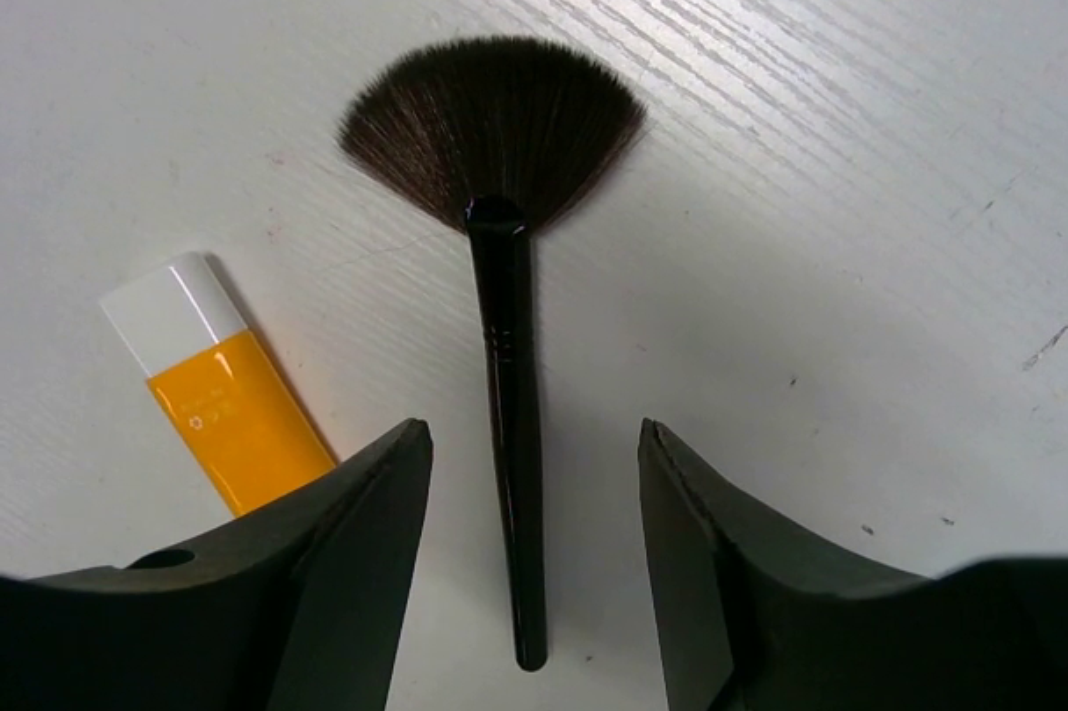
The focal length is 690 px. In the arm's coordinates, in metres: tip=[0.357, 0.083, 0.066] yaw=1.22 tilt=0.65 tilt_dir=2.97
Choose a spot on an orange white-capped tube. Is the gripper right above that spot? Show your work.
Orange white-capped tube: at (216, 383)
Spot straight below the gripper: (566, 371)
Gap right in the picture ~ -0.100 m
Gap up in the picture ~ -0.004 m
Picture right, in the arm's axes = (cos(yaw), sin(yaw)) = (cos(1.22), sin(1.22)) = (0.344, 0.939)
Picture up, in the arm's axes = (-sin(yaw), cos(yaw)) = (-0.939, 0.344)
Move = gap right * picture right + gap up * picture up = -0.100 * (0.344, 0.939) + (-0.004) * (-0.939, 0.344) = (-0.031, -0.095) m
Goal = tip + move = (0.357, 0.083) + (-0.031, -0.095) = (0.326, -0.012) m
Length of the move = sqrt((-0.031)**2 + (-0.095)**2) = 0.100 m
Lined up (within 0.02 m)? 0.100 >= 0.02, so no
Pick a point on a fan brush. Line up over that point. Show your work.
Fan brush: at (494, 130)
Spot straight below the gripper: (566, 371)
Gap right in the picture ~ -0.016 m
Gap up in the picture ~ 0.065 m
Picture right, in the arm's axes = (cos(yaw), sin(yaw)) = (cos(1.22), sin(1.22)) = (0.344, 0.939)
Picture up, in the arm's axes = (-sin(yaw), cos(yaw)) = (-0.939, 0.344)
Move = gap right * picture right + gap up * picture up = -0.016 * (0.344, 0.939) + 0.065 * (-0.939, 0.344) = (-0.067, 0.007) m
Goal = tip + move = (0.357, 0.083) + (-0.067, 0.007) = (0.290, 0.090) m
Length of the move = sqrt((-0.067)**2 + 0.007**2) = 0.067 m
Already lined up (within 0.02 m)? 0.067 >= 0.02, so no
